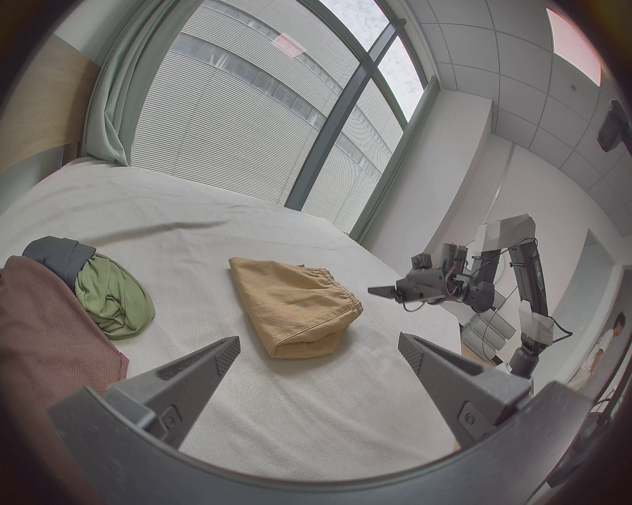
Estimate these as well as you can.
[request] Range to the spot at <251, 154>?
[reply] Roughly 1037 mm from the viewpoint.
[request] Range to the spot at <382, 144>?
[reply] Roughly 1697 mm from the viewpoint.
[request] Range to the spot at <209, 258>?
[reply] Roughly 354 mm from the viewpoint.
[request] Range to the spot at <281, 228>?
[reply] Roughly 795 mm from the viewpoint.
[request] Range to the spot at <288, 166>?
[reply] Roughly 1288 mm from the viewpoint.
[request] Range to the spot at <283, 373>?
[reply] Roughly 218 mm from the viewpoint.
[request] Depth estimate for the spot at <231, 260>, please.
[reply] About 357 mm from the camera.
